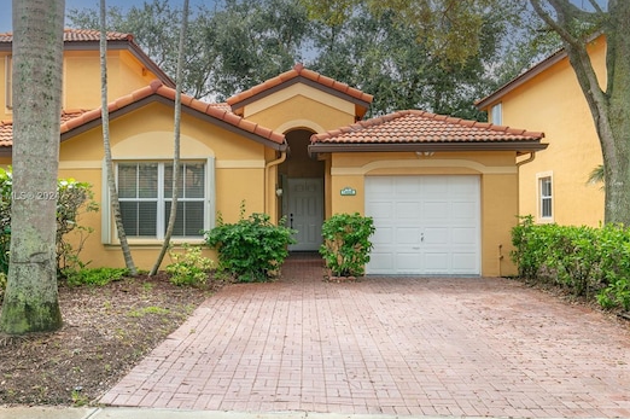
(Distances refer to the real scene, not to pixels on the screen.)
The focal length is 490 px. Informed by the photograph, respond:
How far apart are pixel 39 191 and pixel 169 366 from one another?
248 cm

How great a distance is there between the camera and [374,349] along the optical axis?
622 centimetres

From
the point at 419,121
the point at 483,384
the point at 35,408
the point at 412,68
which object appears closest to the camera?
the point at 35,408

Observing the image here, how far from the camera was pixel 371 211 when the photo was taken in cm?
1242

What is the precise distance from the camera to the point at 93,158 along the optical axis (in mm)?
11722

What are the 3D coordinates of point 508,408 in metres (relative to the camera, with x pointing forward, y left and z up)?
(4.48, -1.70, -1.75)

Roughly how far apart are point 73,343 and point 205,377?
66.3 inches

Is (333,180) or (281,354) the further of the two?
(333,180)

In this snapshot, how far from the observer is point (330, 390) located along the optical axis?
4.78 metres

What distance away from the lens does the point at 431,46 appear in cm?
1413

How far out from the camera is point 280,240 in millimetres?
11091

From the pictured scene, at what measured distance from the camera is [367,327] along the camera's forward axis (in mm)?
7334

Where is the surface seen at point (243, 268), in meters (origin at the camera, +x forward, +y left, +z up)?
(11.12, 1.63, -1.34)

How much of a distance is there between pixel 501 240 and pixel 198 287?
7.42m

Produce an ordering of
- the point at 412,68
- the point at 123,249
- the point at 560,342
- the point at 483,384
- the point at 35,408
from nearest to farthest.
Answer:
the point at 35,408
the point at 483,384
the point at 560,342
the point at 123,249
the point at 412,68

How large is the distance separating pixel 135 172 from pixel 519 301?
8853 mm

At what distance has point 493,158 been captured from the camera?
12388 millimetres

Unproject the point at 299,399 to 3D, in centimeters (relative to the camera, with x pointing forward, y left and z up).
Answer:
(456, 14, -173)

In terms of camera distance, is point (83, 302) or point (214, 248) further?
point (214, 248)

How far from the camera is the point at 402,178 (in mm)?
12468

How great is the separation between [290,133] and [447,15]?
20.4 ft

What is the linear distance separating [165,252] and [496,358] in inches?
309

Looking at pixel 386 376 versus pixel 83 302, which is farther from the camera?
pixel 83 302
